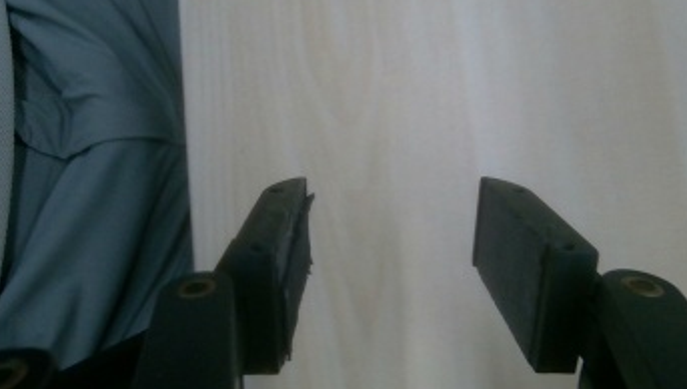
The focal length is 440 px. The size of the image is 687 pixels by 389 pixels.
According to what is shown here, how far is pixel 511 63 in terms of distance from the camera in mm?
166

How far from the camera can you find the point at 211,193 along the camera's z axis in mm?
167

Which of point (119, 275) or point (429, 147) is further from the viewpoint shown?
point (119, 275)

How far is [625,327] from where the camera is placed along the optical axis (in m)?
0.060

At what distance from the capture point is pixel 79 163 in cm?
21.1

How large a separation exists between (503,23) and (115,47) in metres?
0.186

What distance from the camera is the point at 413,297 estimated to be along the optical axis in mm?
163

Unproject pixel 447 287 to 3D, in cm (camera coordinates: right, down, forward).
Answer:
(3.9, 3.5, 16.3)

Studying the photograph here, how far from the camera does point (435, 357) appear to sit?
0.530ft

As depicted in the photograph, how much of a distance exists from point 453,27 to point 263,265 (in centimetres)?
13.5

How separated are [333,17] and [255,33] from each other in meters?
0.031

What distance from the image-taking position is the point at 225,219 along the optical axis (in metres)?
0.167

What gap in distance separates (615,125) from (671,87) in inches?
1.06

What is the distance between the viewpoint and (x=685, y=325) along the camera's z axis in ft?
0.196

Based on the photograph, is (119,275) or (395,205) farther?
(119,275)

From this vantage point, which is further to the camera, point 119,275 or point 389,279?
point 119,275

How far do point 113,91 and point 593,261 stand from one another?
216 millimetres

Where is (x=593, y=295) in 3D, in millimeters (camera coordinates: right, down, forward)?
(41, 17, 71)

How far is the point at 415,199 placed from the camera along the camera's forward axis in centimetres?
16.5

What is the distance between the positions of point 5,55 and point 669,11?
28.8 cm

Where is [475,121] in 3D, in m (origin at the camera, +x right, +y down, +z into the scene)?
(0.051, -0.028, 0.165)
